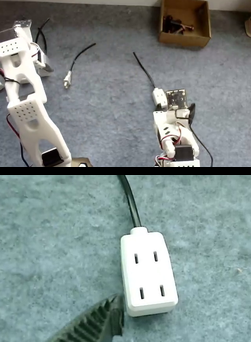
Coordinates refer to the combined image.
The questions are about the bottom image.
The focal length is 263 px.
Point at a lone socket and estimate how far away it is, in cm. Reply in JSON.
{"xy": [147, 274], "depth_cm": 15.6}
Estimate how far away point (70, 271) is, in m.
0.17
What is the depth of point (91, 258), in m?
0.18
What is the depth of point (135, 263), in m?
0.16
